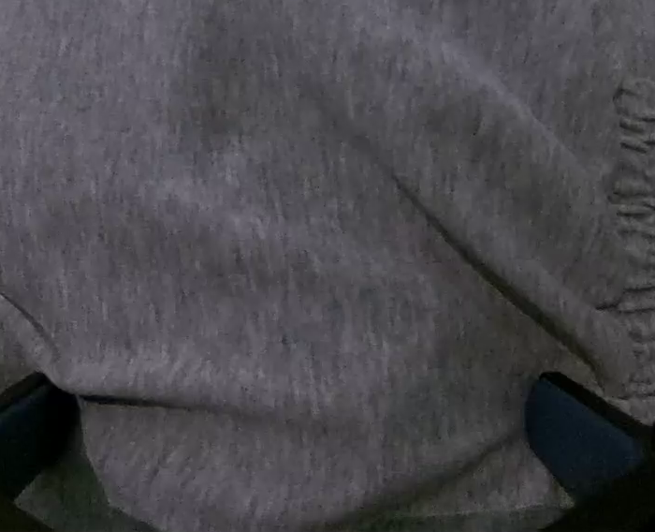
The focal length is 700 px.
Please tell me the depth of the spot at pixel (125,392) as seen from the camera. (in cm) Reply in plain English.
It's roughly 12.2cm from the lens.

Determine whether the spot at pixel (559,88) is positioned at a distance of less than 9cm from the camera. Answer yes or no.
No.

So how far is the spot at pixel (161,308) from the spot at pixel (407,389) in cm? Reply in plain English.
approx 4.8cm

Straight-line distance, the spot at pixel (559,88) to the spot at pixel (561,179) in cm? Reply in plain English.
~2.0cm

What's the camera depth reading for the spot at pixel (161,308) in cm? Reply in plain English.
Close to 12.6cm.

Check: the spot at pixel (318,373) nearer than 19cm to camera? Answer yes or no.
Yes.

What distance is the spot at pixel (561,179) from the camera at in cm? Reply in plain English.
Looks like 12.8cm.

